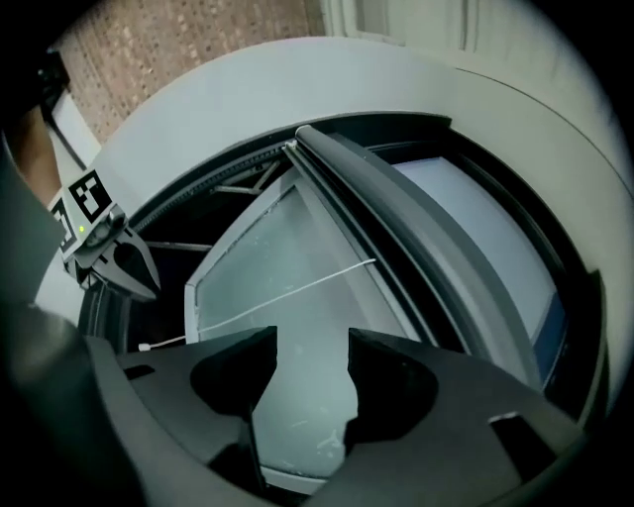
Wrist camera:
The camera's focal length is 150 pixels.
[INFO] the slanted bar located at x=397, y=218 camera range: 0.14 metres
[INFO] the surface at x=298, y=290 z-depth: 0.32 metres
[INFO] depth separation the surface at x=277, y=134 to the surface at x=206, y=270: 0.25 metres
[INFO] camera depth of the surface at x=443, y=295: 0.10 metres
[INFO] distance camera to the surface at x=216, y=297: 0.50 metres
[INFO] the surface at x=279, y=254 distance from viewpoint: 0.38 metres
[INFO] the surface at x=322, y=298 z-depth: 0.28 metres
